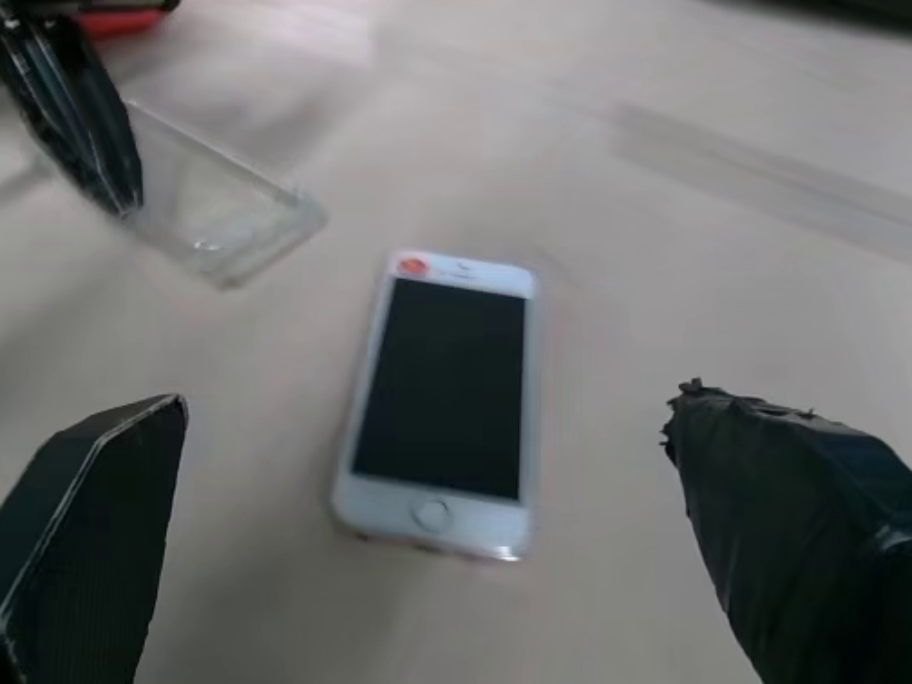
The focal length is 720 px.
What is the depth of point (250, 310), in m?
0.251
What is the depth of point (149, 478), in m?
0.088
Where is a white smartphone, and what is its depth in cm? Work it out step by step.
Pixel: (437, 462)
Edges: (357, 385), (533, 418)
Span in pixels = √((533 − 357)² + (418 − 385)²) = 179 px
Physical span ≈ 5.5 cm
Depth = focal length × physical span / span in pixels = 720 × 5.5 / 179 = 22.1 cm
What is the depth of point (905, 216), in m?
0.305
